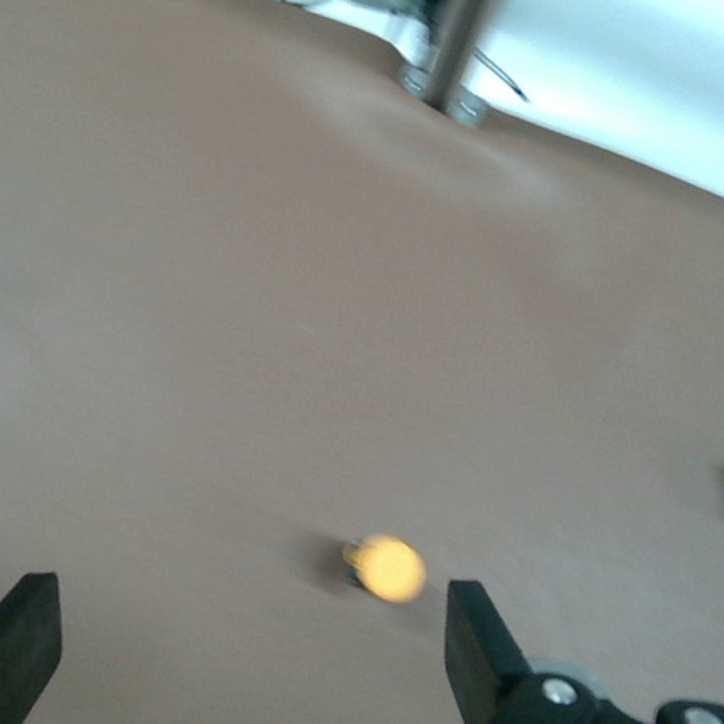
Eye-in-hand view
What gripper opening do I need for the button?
41 millimeters
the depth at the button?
412 millimeters
